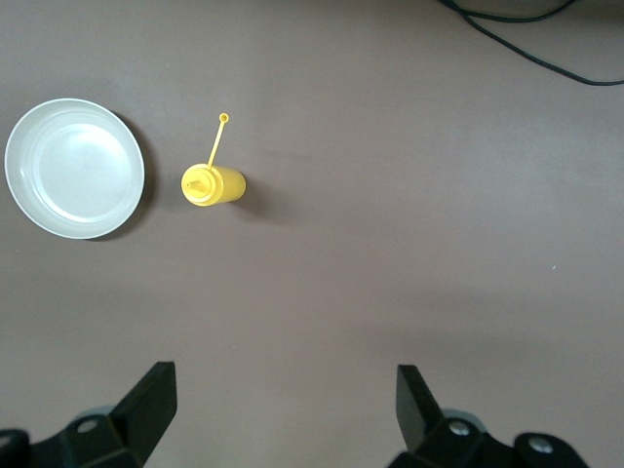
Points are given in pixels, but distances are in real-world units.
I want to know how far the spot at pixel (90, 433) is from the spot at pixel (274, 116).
498 millimetres
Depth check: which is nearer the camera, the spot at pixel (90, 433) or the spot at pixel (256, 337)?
the spot at pixel (90, 433)
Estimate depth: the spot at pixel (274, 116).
545 millimetres
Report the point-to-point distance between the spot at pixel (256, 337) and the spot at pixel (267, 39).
443 millimetres
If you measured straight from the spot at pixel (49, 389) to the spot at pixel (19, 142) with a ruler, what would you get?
387 millimetres
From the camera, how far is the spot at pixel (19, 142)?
534 millimetres
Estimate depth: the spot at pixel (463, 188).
559 millimetres
